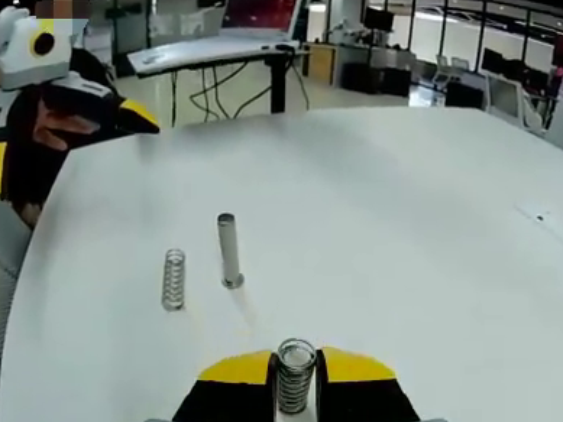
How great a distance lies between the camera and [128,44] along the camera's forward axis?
450.3 centimetres

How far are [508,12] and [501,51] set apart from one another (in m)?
0.853

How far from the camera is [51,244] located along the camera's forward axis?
0.248m

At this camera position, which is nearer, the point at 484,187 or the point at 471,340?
the point at 471,340

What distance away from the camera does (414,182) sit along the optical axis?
1.208 ft

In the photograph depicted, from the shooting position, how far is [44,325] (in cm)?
16.9

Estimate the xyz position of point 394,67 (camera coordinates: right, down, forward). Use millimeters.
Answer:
(1983, -2563, 4775)

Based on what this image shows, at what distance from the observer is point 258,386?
80 millimetres

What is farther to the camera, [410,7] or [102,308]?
[410,7]

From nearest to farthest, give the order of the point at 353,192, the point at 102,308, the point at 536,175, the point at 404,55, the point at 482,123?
the point at 102,308
the point at 353,192
the point at 536,175
the point at 482,123
the point at 404,55

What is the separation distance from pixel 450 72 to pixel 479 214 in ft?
18.030

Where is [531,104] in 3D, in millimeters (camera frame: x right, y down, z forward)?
(1844, -806, 1615)

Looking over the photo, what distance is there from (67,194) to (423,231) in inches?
16.73

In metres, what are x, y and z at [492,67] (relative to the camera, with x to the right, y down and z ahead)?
(3.392, -2.359, 3.710)

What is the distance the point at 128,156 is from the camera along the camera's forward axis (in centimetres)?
43.1

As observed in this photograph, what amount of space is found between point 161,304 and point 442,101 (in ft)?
17.696

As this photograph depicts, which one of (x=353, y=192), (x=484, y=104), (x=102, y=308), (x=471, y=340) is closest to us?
(x=471, y=340)

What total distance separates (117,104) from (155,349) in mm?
216

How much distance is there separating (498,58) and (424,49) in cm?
174.1

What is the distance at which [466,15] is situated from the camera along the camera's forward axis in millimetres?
4162

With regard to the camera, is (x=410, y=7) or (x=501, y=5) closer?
(x=501, y=5)

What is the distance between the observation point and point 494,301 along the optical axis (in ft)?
0.654

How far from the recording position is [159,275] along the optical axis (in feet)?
0.739
